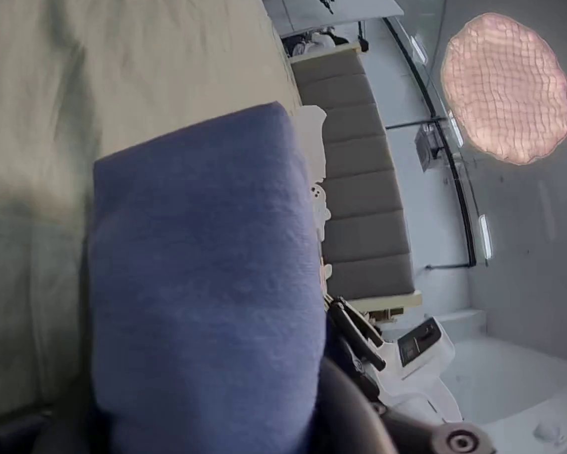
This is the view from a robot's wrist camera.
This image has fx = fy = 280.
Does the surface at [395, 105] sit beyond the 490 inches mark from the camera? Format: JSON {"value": false}
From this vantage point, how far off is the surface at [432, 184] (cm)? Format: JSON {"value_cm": 597}
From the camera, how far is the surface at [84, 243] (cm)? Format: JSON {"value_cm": 7}
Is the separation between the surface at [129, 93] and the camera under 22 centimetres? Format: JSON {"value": true}
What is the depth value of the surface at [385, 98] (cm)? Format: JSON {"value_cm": 655}
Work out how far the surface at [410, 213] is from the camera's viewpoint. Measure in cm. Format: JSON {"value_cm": 600}
